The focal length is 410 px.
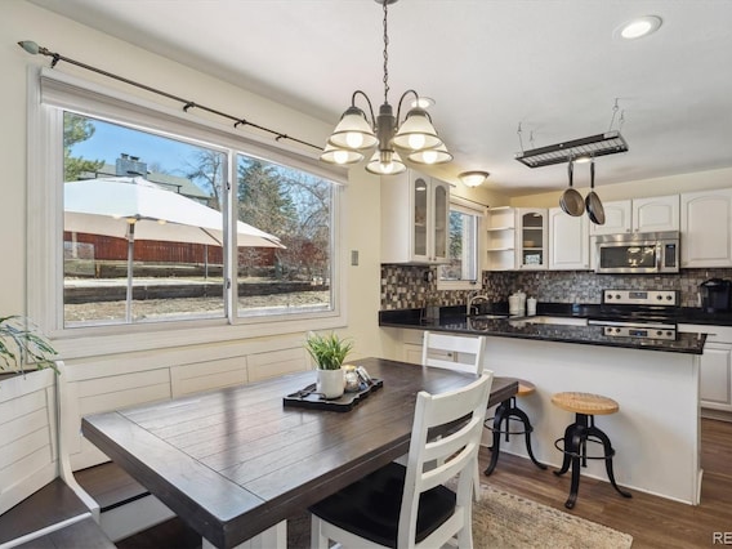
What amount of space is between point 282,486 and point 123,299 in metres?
1.57

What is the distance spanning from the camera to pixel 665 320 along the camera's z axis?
3968mm

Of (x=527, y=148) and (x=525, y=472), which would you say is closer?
(x=525, y=472)

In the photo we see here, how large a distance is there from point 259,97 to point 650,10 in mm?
2097

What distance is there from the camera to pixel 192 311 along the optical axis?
7.79ft

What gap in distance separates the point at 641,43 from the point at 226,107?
2.22 metres

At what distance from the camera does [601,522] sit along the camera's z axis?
2062mm

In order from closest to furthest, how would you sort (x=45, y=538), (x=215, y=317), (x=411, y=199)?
1. (x=45, y=538)
2. (x=215, y=317)
3. (x=411, y=199)

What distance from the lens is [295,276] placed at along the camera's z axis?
2.94 metres

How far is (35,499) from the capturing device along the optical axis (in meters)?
1.47

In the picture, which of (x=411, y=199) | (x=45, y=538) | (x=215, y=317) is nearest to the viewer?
(x=45, y=538)

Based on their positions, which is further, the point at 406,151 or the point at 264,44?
the point at 264,44

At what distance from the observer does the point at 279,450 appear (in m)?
1.20

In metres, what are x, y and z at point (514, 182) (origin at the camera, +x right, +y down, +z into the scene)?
(1.77, -1.09, 4.75)

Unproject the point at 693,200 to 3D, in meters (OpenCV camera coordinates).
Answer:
(3.26, -0.74, 3.91)

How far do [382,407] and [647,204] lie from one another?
412 centimetres

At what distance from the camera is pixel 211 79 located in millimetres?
2376

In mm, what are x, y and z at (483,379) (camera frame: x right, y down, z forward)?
(393, 348, 1336)

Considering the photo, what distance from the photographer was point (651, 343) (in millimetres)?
2163

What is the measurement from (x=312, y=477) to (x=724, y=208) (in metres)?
4.62

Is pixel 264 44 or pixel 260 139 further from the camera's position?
pixel 260 139

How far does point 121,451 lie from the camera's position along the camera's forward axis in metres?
1.22

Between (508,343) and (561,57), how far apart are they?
180 cm
